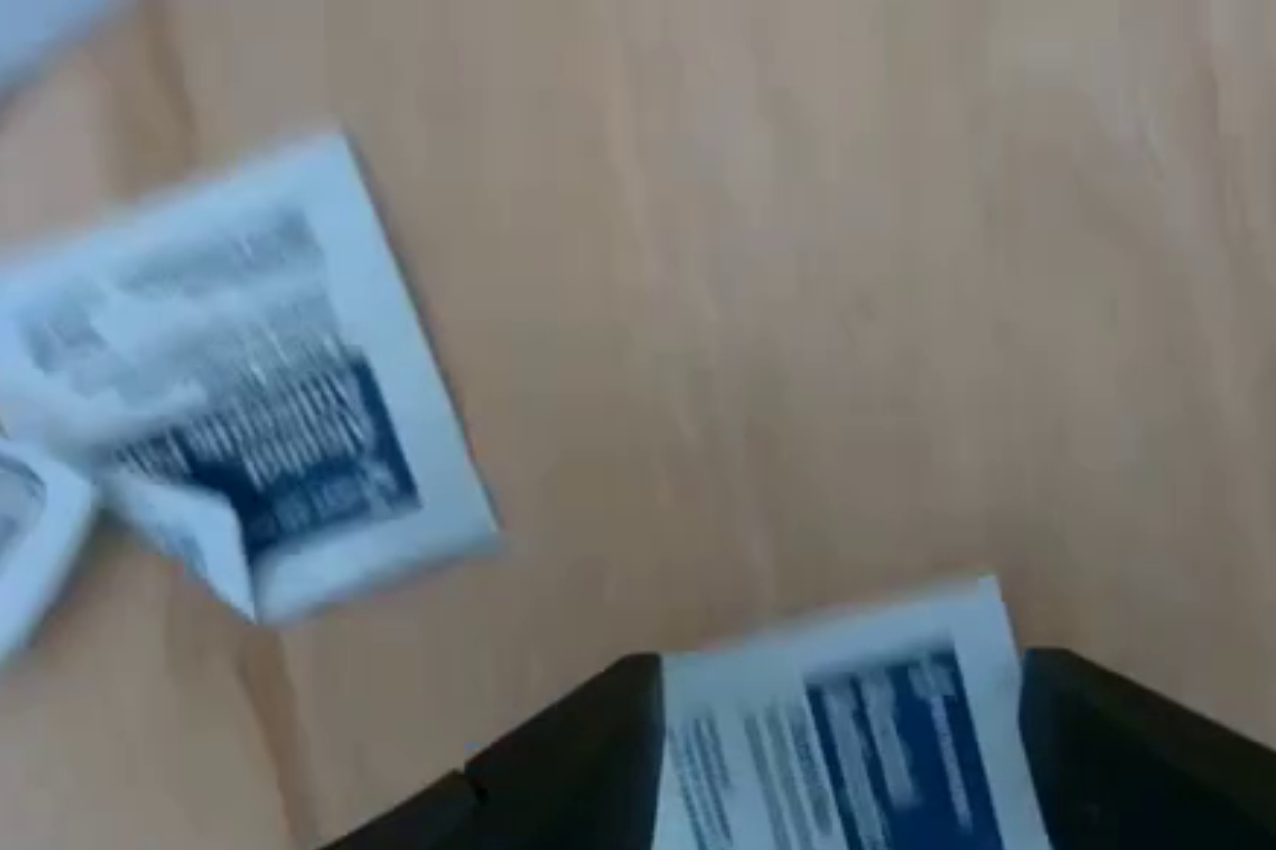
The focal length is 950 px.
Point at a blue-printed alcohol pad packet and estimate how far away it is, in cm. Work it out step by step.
Location: (202, 346)
Endpoints: (146, 204), (302, 613)
Size in the image = √((302 − 146)² + (613 − 204)²) = 438 px
Actual size ≈ 5.0 cm
Depth = focal length × actual size ÷ size in the image = 950 × 5.0 ÷ 438 = 10.8 cm
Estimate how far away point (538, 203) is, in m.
0.110
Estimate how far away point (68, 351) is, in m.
0.109
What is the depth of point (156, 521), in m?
0.110
